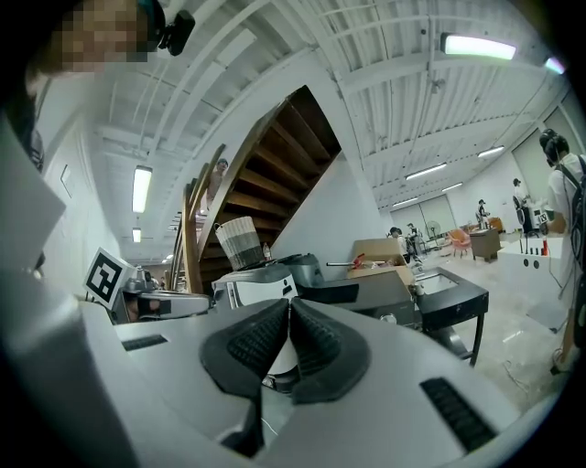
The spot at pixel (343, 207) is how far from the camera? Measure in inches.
77.6

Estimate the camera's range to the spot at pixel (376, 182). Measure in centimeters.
351.6

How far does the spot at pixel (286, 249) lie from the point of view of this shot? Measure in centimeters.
235.1

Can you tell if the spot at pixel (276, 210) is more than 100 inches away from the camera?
No.

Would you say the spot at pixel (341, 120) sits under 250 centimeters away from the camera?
Yes.

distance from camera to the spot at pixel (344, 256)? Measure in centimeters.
192.8

